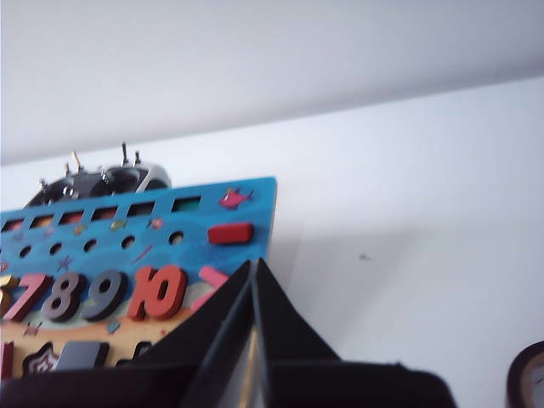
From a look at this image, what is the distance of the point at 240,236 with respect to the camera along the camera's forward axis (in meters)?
0.279

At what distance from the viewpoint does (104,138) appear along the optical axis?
0.704 m

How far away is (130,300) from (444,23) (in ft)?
1.504

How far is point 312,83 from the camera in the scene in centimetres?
54.9

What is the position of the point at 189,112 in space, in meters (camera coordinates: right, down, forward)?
(-0.142, -0.148, 0.626)

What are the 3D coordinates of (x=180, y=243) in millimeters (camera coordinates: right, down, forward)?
(-75, 31, 301)

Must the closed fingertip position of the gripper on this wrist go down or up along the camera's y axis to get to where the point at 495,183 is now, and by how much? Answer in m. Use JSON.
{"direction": "up", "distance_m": 0.041}

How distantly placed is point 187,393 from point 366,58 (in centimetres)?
51.2

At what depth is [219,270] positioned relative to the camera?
27.5 centimetres

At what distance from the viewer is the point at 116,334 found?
271 millimetres

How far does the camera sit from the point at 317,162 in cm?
44.3

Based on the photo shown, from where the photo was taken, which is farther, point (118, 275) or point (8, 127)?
point (8, 127)

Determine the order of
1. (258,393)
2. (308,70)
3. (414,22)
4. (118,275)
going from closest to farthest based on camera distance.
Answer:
(258,393), (118,275), (414,22), (308,70)

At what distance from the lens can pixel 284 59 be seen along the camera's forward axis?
53.7 centimetres

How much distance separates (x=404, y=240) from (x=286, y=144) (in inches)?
9.59

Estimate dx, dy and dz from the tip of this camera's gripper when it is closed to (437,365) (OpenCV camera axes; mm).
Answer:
(98, 67, 82)

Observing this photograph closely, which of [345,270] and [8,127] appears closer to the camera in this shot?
[345,270]

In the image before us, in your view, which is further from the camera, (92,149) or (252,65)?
(92,149)

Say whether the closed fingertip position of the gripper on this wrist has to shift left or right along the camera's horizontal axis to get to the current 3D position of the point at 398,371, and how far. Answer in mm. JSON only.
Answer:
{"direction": "right", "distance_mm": 27}

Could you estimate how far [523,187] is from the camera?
31.2cm

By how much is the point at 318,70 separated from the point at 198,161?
210 millimetres

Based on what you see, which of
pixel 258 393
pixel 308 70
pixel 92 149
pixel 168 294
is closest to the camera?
pixel 258 393

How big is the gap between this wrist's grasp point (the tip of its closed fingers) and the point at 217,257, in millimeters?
151

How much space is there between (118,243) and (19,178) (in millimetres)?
487

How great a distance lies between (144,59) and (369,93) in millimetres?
337

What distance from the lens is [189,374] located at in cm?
7.2

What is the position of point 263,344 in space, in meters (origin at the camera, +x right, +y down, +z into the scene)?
(-0.003, 0.032, 0.087)
